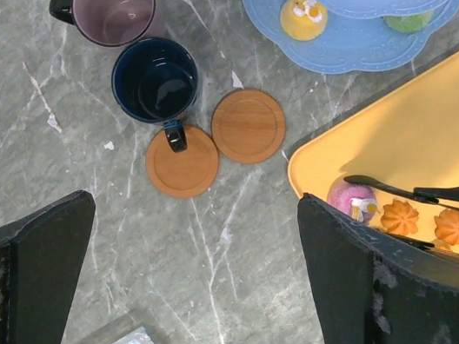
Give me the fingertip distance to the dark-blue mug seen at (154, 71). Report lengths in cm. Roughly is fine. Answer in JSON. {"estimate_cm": 34}
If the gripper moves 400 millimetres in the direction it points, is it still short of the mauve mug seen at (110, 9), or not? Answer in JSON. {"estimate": false}
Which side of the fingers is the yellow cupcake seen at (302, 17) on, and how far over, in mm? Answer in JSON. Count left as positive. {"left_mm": -110}
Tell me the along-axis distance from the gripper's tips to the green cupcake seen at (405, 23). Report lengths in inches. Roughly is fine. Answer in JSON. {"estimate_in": 12}
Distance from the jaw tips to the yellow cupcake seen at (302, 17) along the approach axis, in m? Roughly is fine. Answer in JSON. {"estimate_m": 0.31}
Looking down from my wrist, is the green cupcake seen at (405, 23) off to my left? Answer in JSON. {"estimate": false}
